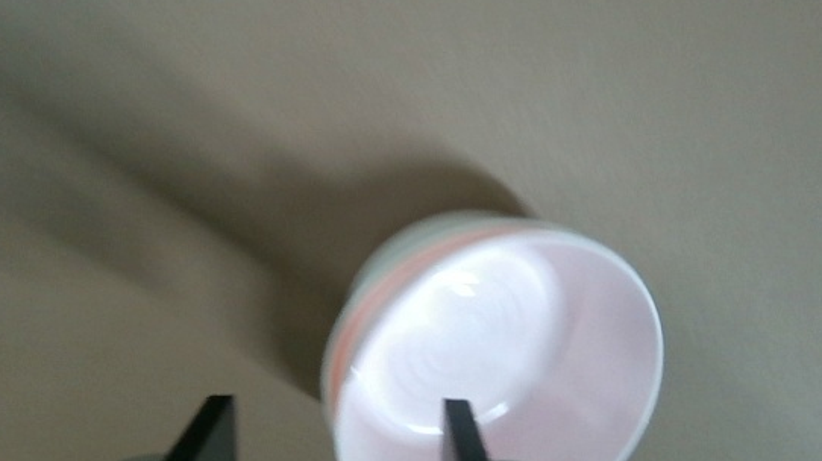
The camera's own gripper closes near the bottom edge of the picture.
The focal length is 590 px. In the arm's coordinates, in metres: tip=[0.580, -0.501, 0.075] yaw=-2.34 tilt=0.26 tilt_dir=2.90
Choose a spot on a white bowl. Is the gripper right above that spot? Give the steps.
White bowl: pixel (387, 266)
Spot straight below the gripper: (330, 389)
Error right in the image ≈ 0.023 m
Error up in the image ≈ 0.034 m
Image right, in the arm's axes = (cos(yaw), sin(yaw)) = (cos(-2.34), sin(-2.34)) = (-0.696, -0.718)
Image up, in the arm's axes = (-sin(yaw), cos(yaw)) = (0.718, -0.696)
Move = error right × image right + error up × image up = 0.023 × (-0.696, -0.718) + 0.034 × (0.718, -0.696) = (0.008, -0.040) m
New position = tip + move = (0.580, -0.501) + (0.008, -0.040) = (0.588, -0.541) m
Length of the move = √(0.008² + (-0.040)²) = 0.041 m
Lined up (within 0.02 m)? 0.041 ≥ 0.02, so no
